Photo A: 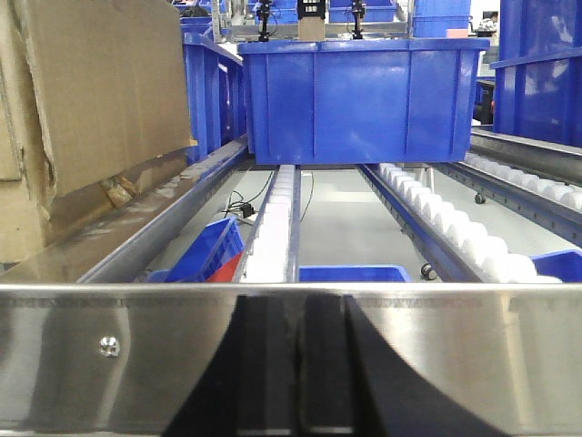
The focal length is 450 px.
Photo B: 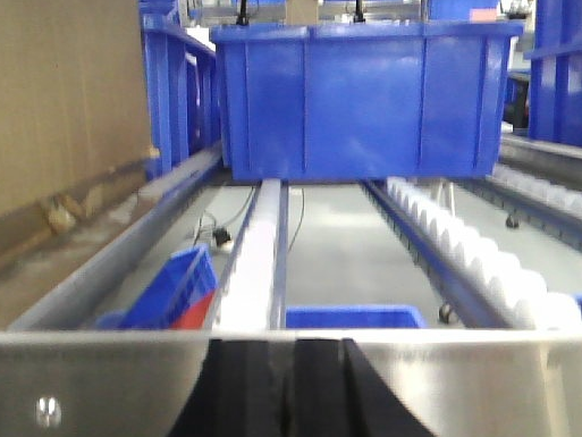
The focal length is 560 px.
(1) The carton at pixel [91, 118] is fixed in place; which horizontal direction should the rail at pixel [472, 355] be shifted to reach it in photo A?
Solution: left
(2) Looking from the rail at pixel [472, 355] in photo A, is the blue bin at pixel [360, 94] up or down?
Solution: up
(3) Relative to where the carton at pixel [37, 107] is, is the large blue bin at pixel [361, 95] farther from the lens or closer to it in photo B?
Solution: farther
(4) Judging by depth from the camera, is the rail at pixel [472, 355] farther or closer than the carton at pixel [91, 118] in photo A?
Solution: closer
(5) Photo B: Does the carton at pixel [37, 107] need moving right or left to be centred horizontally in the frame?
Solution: right
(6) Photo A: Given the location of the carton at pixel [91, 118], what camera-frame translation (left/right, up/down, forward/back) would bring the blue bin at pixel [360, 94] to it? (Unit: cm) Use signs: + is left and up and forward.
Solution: (+23.9, -10.2, -35.5)
